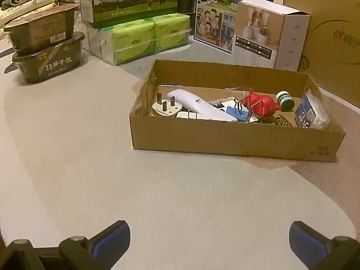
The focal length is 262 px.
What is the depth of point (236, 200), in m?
0.35
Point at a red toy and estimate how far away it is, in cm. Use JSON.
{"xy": [261, 105], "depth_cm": 46.2}
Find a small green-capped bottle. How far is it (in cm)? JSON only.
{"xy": [285, 100], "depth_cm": 50.2}
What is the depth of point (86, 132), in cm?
42.1
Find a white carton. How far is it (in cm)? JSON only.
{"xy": [270, 34], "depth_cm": 52.4}
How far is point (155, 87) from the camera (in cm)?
52.3
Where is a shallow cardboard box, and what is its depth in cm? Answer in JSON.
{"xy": [235, 143], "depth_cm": 39.1}
